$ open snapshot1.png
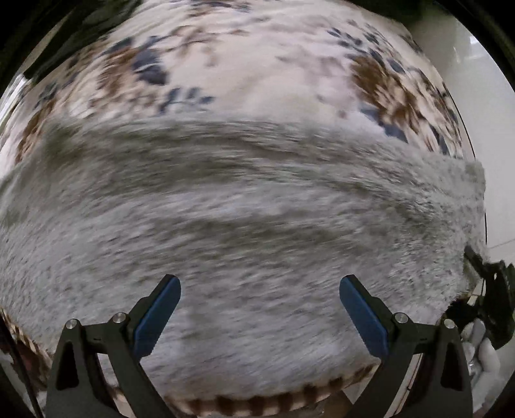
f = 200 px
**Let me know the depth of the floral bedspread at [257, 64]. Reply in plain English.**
The depth at the floral bedspread at [257, 64] is 6.4 inches.

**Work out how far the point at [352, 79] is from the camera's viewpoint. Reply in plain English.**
The z-distance from the camera to the point at [352, 79] is 6.8 inches.

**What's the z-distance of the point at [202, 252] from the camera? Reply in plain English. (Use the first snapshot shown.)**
Seen from the camera, the point at [202, 252] lies at a depth of 5.5 inches.

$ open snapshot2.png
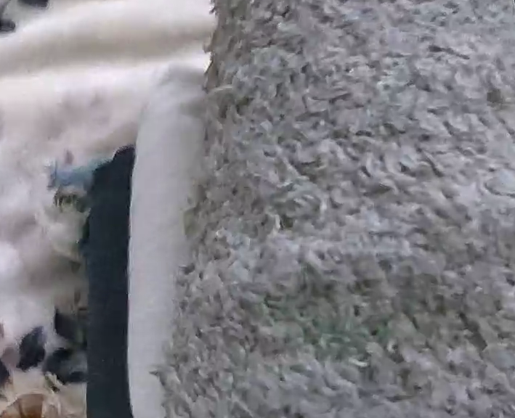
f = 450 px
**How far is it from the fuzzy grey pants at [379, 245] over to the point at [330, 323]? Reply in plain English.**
The fuzzy grey pants at [379, 245] and the point at [330, 323] are 0.6 inches apart.

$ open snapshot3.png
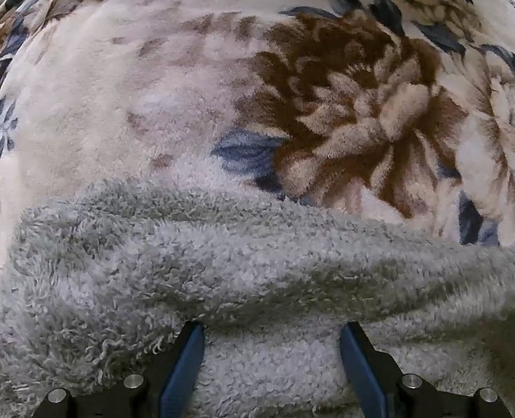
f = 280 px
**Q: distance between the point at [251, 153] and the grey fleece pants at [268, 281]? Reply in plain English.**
Measured in 3D, the distance from the point at [251, 153] to the grey fleece pants at [268, 281] is 2.5 inches.

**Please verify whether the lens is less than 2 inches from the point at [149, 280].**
Nope.

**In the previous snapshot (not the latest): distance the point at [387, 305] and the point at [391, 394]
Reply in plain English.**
The point at [387, 305] and the point at [391, 394] are 0.6 inches apart.

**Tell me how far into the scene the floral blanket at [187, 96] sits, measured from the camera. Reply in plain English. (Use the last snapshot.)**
The depth at the floral blanket at [187, 96] is 5.4 inches.

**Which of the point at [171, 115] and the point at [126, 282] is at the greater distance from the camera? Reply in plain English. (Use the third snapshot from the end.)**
When the point at [171, 115] and the point at [126, 282] are compared by camera distance, the farther is the point at [171, 115].

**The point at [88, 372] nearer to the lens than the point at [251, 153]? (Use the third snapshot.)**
Yep.

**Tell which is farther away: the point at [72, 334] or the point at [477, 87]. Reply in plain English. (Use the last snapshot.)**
Comparing the point at [72, 334] with the point at [477, 87], the object at greater depth is the point at [477, 87].

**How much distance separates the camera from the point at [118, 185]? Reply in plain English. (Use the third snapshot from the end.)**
The distance from the camera to the point at [118, 185] is 5.2 inches.

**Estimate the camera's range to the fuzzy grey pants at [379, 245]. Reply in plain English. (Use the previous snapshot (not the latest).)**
From the lens, the fuzzy grey pants at [379, 245] are about 2.8 inches away.

